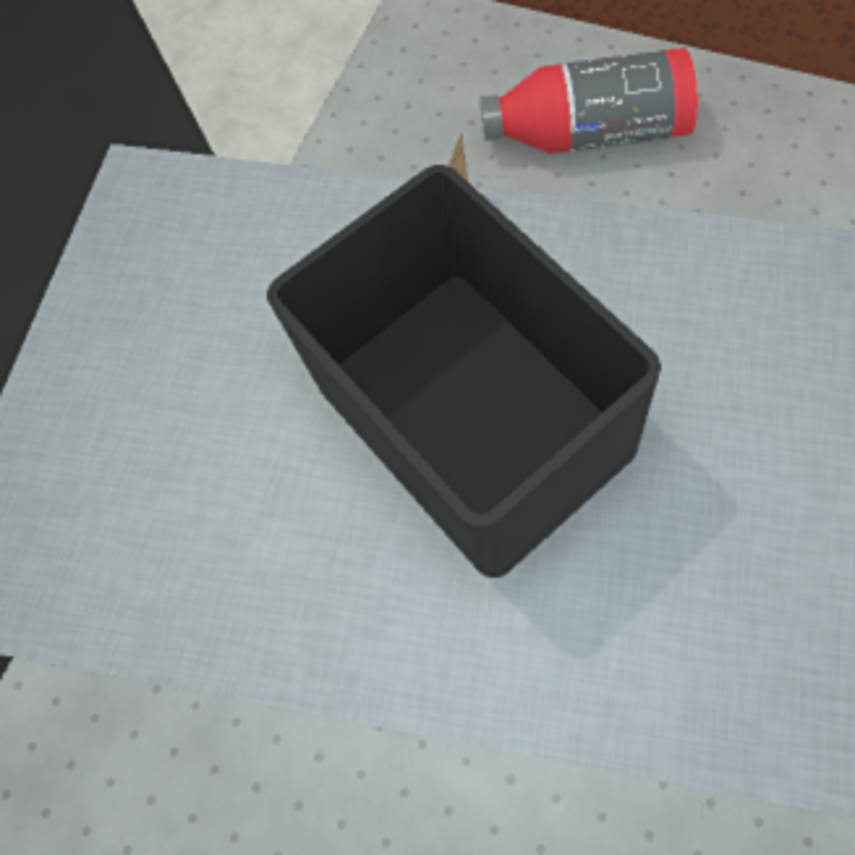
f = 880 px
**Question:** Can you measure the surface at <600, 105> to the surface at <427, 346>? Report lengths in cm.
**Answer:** roughly 19.8 centimetres

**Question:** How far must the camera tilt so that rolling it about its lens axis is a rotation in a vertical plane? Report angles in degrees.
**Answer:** roughly 68°

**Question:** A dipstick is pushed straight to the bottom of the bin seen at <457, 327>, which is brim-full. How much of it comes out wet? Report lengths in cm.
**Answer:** roughly 11.2 centimetres

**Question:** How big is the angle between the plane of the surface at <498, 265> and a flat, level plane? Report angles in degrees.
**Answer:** roughly 90°

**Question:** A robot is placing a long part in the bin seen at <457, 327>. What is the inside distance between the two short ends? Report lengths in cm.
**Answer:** roughly 16.6 centimetres

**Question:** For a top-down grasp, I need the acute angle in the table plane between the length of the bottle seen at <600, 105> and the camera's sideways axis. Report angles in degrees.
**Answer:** roughly 5°

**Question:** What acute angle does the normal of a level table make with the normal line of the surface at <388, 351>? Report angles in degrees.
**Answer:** roughly 1°

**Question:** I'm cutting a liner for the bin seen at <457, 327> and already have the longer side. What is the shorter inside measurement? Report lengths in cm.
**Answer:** roughly 11.6 centimetres

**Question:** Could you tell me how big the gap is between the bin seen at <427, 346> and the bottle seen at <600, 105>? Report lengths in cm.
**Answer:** roughly 9.4 centimetres

